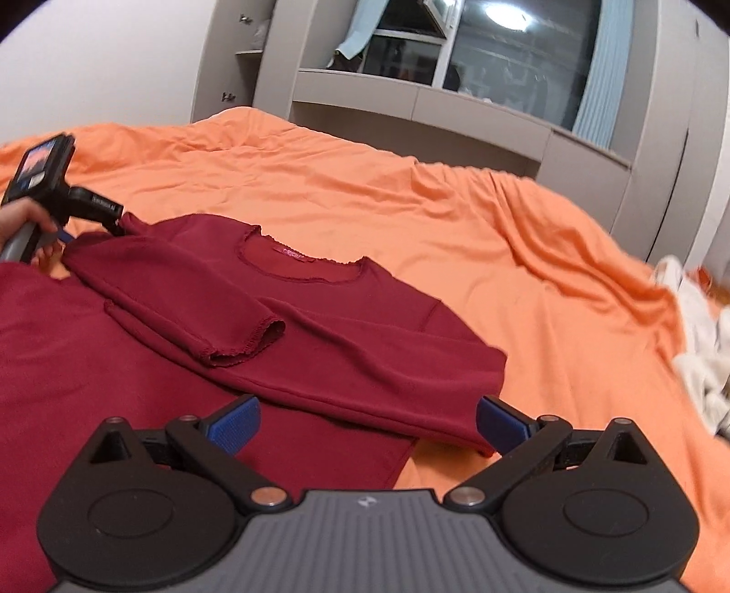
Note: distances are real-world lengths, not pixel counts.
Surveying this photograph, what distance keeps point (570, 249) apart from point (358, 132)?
1.532 meters

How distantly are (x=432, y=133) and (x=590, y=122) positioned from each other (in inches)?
40.76

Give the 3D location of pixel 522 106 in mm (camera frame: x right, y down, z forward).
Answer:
(1116, -1537, 1921)

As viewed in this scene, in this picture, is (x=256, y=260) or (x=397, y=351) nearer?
(x=397, y=351)

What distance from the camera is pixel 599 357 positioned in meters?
0.333

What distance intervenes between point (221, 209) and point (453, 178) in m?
0.540

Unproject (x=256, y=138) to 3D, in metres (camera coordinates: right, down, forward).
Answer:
(-0.397, -0.634, 1.031)

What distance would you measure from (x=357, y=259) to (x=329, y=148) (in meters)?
0.717

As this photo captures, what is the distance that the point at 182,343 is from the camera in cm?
23.0

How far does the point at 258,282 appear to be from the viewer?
342mm

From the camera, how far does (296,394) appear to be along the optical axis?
21.5 cm

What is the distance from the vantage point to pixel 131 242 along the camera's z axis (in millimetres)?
319

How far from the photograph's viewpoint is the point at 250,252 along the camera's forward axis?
402mm

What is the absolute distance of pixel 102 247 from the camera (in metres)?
0.305

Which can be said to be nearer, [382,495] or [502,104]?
[382,495]

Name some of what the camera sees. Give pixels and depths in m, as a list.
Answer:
- orange bed (411,192): 0.752 m

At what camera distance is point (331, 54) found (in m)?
1.632

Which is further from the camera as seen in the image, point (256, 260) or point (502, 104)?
point (502, 104)
